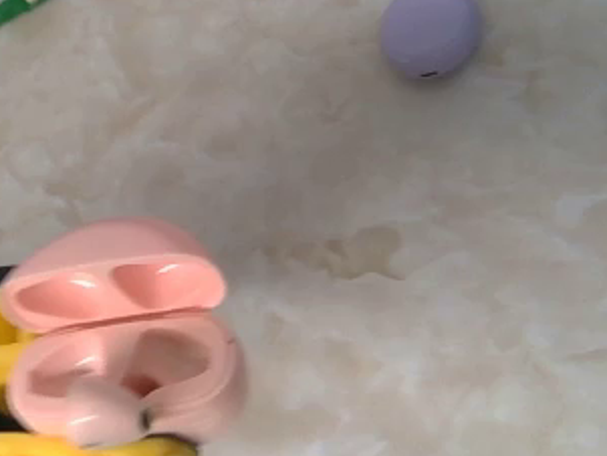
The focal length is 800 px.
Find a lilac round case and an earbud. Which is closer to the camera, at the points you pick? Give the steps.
Lilac round case: pixel (432, 27), depth ~ 37.6 cm
Earbud: pixel (103, 412), depth ~ 14.3 cm
Depths: 14.3 < 37.6
Answer: earbud
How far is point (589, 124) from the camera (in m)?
0.340
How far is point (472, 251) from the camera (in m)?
0.351
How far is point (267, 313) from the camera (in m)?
0.401
